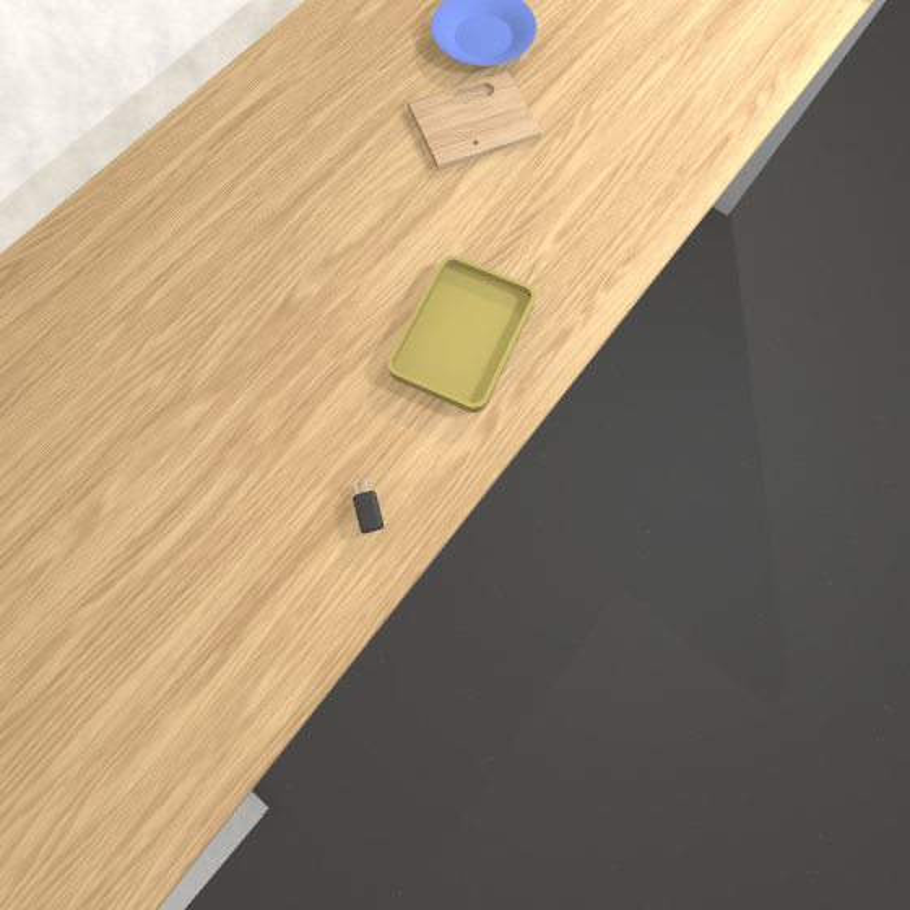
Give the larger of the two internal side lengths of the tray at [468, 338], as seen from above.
Approx. 16.5 cm
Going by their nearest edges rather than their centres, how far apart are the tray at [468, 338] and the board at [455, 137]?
Approx. 14.8 cm
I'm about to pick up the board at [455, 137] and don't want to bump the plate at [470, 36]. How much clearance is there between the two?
Approx. 1.0 cm
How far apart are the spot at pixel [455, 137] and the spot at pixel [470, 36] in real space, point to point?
Approx. 19.4 cm
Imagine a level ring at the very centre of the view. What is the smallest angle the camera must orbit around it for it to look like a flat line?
Approx. 75 deg
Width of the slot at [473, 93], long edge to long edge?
Approx. 2.7 cm
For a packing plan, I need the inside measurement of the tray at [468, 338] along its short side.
Approx. 11.6 cm
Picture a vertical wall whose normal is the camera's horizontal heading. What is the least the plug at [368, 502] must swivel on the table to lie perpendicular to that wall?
Approx. 16 deg
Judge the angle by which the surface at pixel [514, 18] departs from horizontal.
Approx. 24 deg
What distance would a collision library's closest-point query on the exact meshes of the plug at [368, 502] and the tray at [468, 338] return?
Approx. 12.3 cm
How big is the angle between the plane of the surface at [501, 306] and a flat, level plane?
Approx. 0 deg
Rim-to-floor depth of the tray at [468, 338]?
Approx. 1.2 cm
